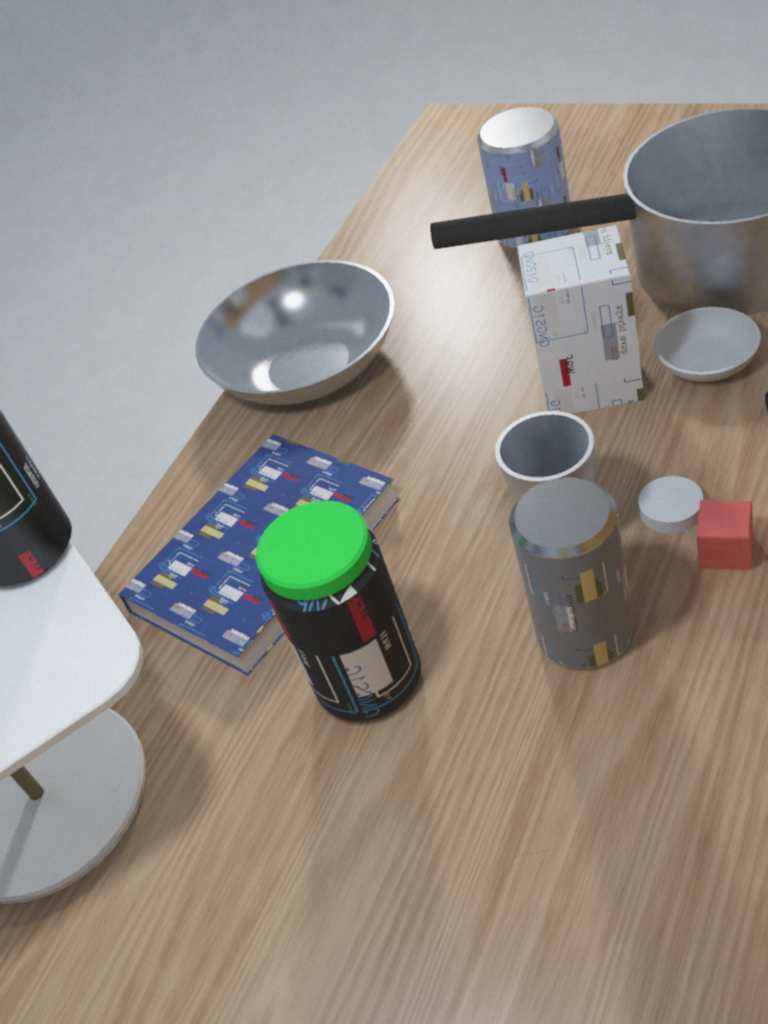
The Euclidean distance from the can located at (573, 571) to the bowl located at (707, 343) measures 34.5 cm.
The bowl located at (707, 343) is at a depth of 97.4 cm.
The book located at (223, 539) sits 92.4 cm from the camera.
